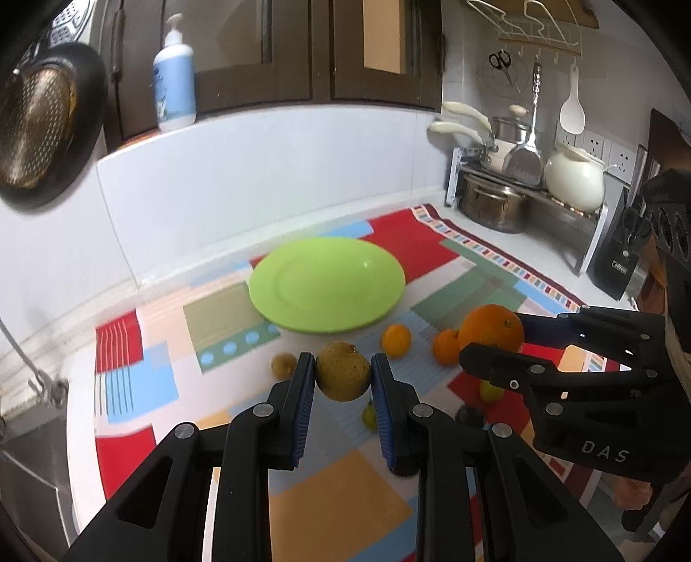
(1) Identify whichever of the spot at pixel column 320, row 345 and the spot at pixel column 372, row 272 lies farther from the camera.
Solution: the spot at pixel column 372, row 272
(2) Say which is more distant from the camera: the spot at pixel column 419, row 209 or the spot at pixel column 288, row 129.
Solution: the spot at pixel column 419, row 209
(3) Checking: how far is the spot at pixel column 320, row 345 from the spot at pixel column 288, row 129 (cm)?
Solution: 32.0 centimeters
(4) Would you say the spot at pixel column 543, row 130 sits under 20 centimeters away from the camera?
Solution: nope
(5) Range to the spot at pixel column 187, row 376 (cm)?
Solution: 25.8 centimeters
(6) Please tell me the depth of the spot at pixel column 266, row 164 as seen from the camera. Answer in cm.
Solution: 35.9 centimeters
